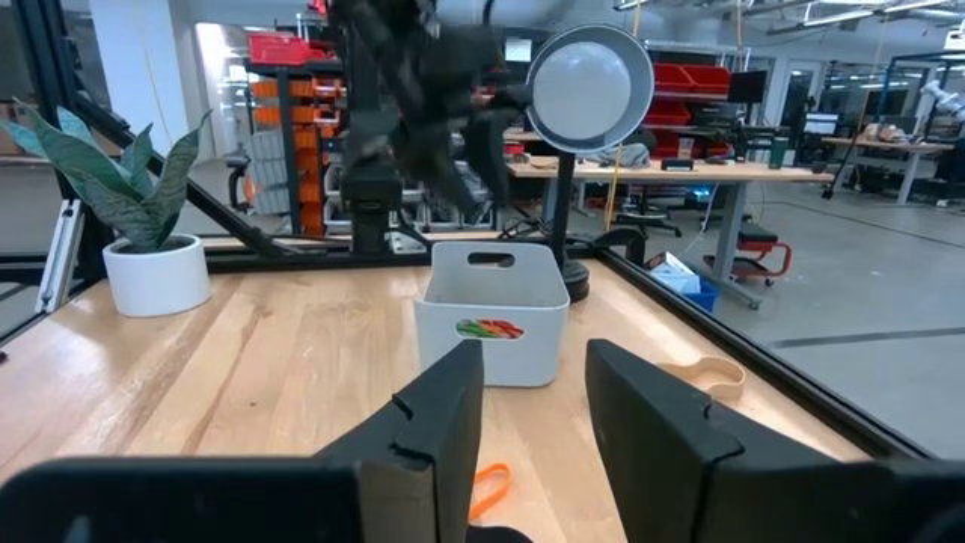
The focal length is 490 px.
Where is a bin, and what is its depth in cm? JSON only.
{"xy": [477, 308], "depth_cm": 40.2}
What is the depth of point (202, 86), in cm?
468.4
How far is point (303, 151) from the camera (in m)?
2.616
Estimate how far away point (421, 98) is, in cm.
38.9
